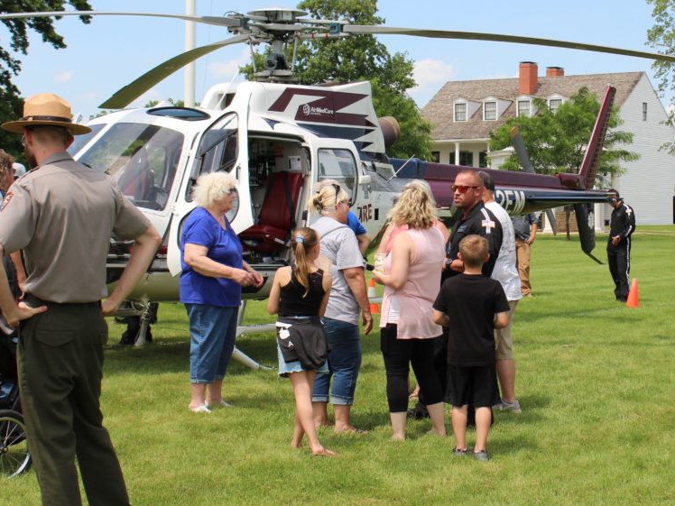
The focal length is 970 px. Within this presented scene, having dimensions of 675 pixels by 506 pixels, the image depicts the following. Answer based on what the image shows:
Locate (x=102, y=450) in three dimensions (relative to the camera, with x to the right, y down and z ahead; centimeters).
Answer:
(-106, 89, 438)

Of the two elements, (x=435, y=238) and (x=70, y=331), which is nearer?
(x=70, y=331)

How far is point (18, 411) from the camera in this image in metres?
5.88

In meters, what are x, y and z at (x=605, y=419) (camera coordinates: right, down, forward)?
(2.07, 1.29, 7.55)

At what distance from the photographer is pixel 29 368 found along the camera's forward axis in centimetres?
412

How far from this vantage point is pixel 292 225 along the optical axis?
33.5 feet

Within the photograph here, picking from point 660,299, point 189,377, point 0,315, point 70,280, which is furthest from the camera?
point 660,299

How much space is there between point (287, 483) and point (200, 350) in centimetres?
204

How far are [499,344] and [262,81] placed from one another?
4.34 metres

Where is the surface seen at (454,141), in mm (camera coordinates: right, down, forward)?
(7069, -6773, 58955)

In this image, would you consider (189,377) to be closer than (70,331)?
No

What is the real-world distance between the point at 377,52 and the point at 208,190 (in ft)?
129

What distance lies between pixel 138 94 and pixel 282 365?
432cm

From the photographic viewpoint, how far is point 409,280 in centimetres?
674

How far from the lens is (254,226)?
33.0ft

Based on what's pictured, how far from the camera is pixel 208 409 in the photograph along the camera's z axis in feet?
25.6

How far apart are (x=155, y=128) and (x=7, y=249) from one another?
550 centimetres

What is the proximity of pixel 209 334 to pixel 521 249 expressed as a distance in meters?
9.65

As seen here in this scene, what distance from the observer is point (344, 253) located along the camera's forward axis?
6.76 metres

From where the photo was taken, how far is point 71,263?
163 inches

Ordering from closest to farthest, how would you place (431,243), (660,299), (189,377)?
1. (431,243)
2. (189,377)
3. (660,299)

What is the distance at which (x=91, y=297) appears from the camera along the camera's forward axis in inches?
166
